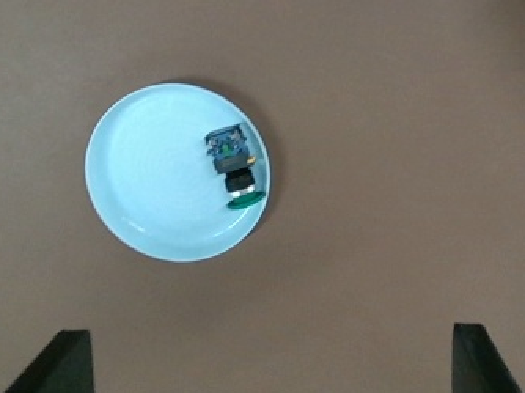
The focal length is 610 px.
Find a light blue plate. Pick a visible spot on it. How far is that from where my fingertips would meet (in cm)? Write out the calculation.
Where the fingertips would meet: at (276, 337), depth ≈ 16.4 cm
Light blue plate: at (157, 190), depth ≈ 62.5 cm
Forward = object depth - fingertip depth = 62.5 - 16.4 = 46.1 cm
Right of the fingertips ≈ -15.1 cm
Down from the fingertips ≈ 2.4 cm
Straight-line distance = sqrt(forward^2 + right^2 + down^2) = sqrt(46.1^2 + (-15.1)^2 + 2.4^2) = 48.6 cm
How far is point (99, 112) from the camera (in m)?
0.61
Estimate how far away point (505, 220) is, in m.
0.62
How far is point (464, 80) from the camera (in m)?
0.59
